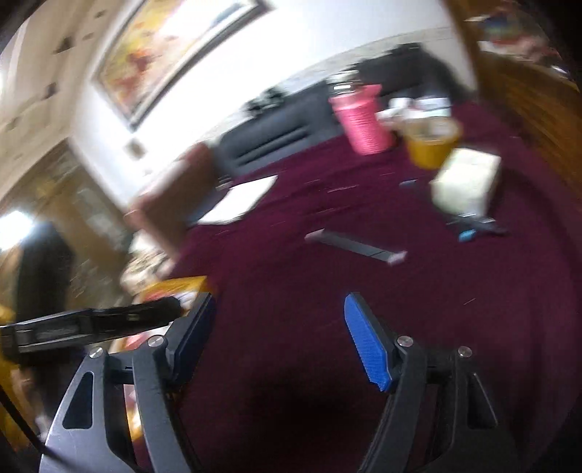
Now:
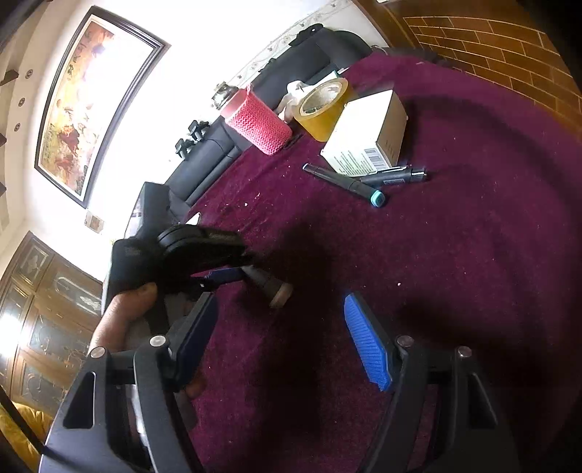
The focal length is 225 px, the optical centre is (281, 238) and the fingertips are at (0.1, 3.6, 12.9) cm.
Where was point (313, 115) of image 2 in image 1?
[427, 143]
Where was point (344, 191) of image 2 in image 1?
[439, 217]
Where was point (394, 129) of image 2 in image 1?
[491, 189]
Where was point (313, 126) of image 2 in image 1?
[421, 152]
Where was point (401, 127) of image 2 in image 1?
[494, 189]
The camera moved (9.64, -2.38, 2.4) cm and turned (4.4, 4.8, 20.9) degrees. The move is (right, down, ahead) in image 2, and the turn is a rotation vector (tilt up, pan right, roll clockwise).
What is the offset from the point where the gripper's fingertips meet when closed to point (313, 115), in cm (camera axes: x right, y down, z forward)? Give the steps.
In image 1: (427, 143)
Lens distortion: too large to triangulate
Estimated depth: about 27.9 cm
Right of the camera: about 4.4 cm
Down from the camera: about -17.3 cm
Offset = (right, down, depth) - fingertips = (4.4, -17.3, 27.9) - (0.1, 3.6, 12.9) = (4.3, -20.9, 15.0) cm
Between the fingers? no
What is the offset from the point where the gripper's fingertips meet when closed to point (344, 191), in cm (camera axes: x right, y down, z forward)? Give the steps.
In image 1: (439, 217)
Lens distortion: too large to triangulate
Estimated depth: about 23.6 cm
Right of the camera: about 6.9 cm
Down from the camera: about -5.2 cm
Offset = (right, down, depth) - fingertips = (6.9, -5.2, 23.6) - (0.1, 3.6, 12.9) = (6.8, -8.8, 10.7) cm
Between the fingers? no
